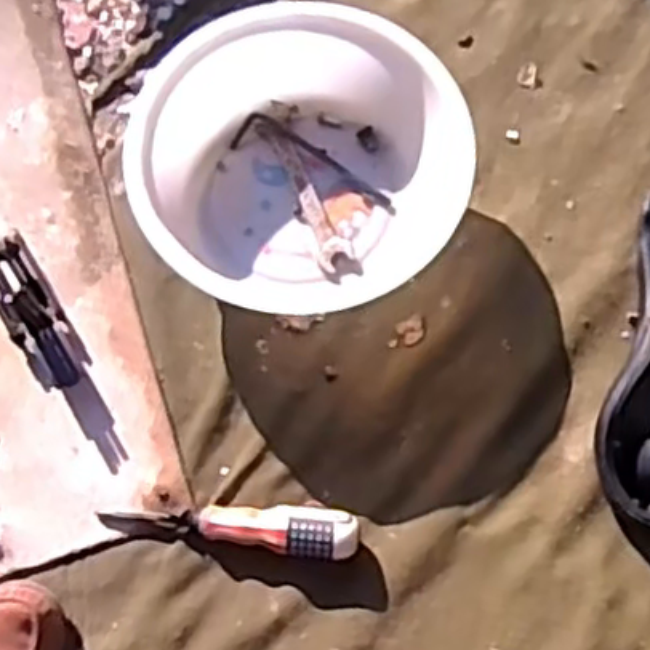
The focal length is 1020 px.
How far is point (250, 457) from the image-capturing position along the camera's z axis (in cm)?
76.8

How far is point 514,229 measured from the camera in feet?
2.700

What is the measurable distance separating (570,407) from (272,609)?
0.272 meters

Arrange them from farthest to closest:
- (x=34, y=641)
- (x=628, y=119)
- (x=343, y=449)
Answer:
1. (x=628, y=119)
2. (x=343, y=449)
3. (x=34, y=641)

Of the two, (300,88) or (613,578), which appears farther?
(300,88)

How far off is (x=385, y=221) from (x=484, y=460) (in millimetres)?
203

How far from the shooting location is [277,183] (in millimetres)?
833

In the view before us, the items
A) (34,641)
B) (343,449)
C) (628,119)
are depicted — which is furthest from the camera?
(628,119)

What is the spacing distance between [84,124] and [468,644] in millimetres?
520

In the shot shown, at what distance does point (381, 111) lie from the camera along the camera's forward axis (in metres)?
0.845

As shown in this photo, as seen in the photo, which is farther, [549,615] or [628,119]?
[628,119]

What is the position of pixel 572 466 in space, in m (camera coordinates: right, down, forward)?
(0.185, 0.107, 0.764)

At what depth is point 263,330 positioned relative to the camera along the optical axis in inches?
31.28

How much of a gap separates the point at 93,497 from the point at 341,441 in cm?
19.3

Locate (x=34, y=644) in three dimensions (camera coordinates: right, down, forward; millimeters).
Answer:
(-204, 225, 691)

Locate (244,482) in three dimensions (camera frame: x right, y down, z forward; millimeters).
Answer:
(-61, 120, 764)

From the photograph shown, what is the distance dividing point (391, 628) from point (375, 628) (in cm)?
1.2

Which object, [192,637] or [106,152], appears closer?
[192,637]

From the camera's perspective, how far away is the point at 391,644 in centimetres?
72.6

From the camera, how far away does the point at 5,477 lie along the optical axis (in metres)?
0.761

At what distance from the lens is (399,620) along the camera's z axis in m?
0.731

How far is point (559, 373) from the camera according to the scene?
788 mm

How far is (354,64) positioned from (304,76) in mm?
42
